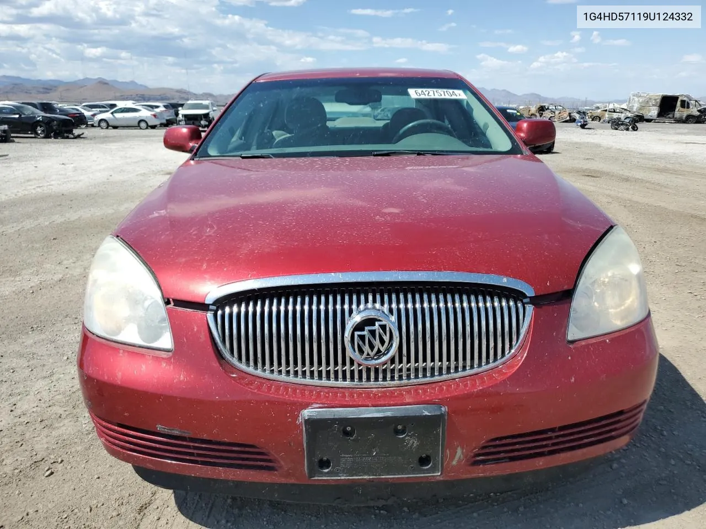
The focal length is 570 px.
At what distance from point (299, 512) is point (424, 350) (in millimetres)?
846

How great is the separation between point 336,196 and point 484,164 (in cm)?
85

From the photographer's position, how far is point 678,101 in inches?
1783

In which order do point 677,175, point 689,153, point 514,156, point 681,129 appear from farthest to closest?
point 681,129 > point 689,153 > point 677,175 > point 514,156

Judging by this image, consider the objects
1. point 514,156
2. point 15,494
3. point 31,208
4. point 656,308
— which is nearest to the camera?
point 15,494

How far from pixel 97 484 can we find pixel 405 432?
1.34 m

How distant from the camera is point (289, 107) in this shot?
10.3 ft

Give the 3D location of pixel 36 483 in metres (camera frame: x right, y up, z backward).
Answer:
(-1.21, -0.84, -2.20)

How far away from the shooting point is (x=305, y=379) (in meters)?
1.59

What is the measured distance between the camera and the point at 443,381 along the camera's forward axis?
159 cm

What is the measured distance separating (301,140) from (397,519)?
1830 millimetres

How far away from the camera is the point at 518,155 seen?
280cm

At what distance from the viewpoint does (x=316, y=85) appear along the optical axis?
3295 mm

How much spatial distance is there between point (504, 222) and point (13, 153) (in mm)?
18496

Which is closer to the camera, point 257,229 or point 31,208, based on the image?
point 257,229

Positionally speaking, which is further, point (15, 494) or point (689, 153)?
point (689, 153)

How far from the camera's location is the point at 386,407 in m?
1.53

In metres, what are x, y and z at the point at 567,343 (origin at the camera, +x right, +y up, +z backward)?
(0.60, -0.22, -1.62)

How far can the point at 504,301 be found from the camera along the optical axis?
161cm

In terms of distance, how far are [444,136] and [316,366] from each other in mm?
1788

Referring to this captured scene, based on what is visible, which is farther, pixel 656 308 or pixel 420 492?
pixel 656 308

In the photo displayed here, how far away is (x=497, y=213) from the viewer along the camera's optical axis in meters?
1.89

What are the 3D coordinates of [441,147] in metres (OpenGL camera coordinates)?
(0.44, 0.58, -2.88)
